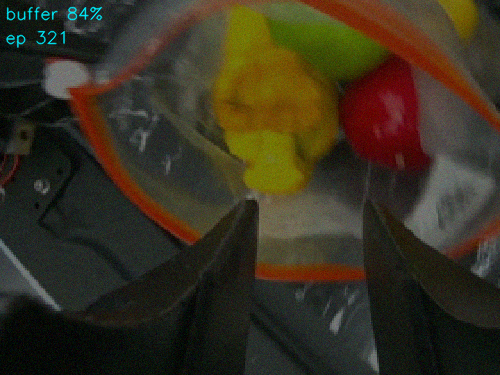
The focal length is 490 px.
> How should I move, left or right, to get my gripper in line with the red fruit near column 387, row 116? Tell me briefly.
Hmm, right.
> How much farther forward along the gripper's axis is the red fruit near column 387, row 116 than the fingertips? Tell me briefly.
12.3 centimetres.
